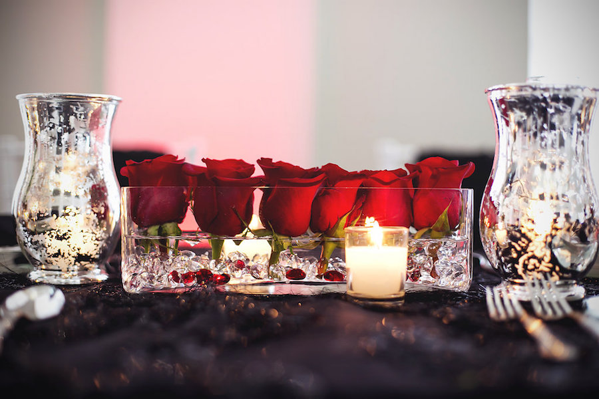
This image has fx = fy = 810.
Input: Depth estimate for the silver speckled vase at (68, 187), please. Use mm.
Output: 744 mm
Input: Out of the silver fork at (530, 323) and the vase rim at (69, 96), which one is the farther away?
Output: The vase rim
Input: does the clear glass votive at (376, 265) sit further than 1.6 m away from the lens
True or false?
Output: False
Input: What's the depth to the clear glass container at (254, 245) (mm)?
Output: 701 mm
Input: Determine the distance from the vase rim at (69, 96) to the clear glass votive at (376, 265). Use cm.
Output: 32 cm
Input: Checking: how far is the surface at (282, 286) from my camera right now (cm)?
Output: 71 cm
